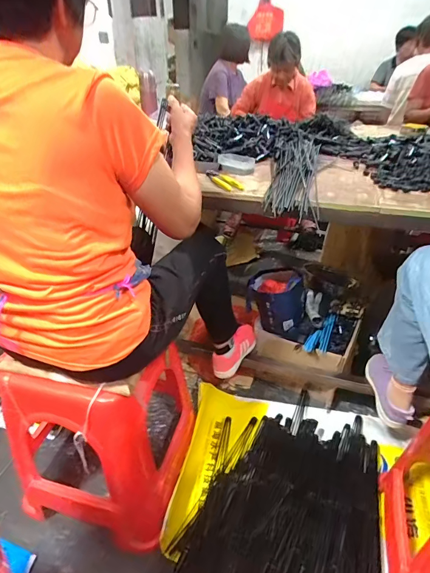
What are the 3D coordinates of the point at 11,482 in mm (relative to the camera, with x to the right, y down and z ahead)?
(-577, 557, 1008)

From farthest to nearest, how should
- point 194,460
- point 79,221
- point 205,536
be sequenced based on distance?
1. point 194,460
2. point 205,536
3. point 79,221

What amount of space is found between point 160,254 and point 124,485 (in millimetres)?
1065

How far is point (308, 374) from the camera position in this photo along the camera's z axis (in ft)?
3.887

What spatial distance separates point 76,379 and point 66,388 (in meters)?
0.029

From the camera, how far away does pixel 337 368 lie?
1.161 meters

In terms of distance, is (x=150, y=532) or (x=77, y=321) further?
(x=150, y=532)

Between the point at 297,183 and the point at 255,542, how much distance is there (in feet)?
2.880

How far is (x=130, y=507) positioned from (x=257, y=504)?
316 mm

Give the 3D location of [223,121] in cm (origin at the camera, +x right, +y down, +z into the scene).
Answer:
(2.9, -59.1, 126.9)

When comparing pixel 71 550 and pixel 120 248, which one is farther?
pixel 71 550

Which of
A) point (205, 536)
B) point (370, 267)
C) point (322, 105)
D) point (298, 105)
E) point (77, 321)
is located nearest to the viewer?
point (77, 321)

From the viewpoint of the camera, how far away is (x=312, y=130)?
53.14 inches

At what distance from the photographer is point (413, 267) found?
808mm

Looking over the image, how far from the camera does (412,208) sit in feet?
2.624

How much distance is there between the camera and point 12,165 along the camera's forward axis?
47.8cm

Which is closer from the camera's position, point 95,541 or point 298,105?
point 95,541

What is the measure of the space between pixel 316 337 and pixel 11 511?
100.5cm

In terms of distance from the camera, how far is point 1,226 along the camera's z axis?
20.30 inches

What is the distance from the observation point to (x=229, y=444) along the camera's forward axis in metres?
1.139

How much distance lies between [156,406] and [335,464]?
605 millimetres

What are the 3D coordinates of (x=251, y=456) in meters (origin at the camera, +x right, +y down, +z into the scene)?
(0.111, 0.521, 1.088)

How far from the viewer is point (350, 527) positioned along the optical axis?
87.4cm
